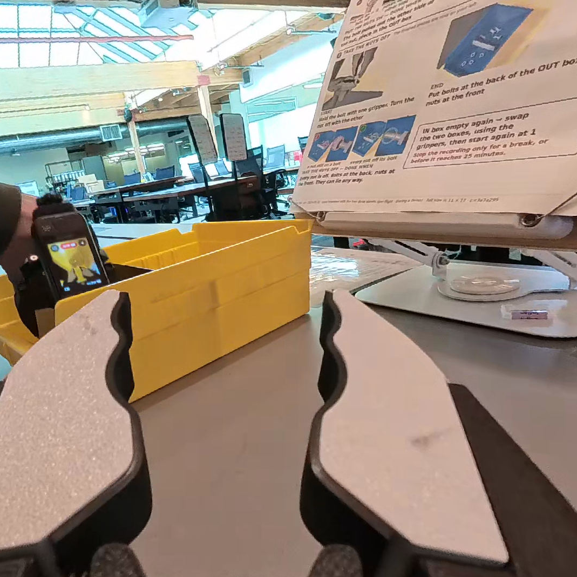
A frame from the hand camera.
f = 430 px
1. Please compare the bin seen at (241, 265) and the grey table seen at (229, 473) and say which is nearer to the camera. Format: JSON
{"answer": "grey table"}
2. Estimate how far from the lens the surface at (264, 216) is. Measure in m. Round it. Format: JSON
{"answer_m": 4.22}
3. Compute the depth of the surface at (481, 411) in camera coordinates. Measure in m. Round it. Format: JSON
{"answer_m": 0.09}
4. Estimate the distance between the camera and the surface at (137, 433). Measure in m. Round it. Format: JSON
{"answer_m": 0.07}
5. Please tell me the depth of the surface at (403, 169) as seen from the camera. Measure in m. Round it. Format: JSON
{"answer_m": 0.40}
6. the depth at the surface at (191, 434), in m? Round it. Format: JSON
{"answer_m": 0.29}
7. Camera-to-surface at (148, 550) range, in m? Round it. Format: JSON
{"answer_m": 0.20}
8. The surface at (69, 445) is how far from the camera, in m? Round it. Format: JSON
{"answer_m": 0.07}
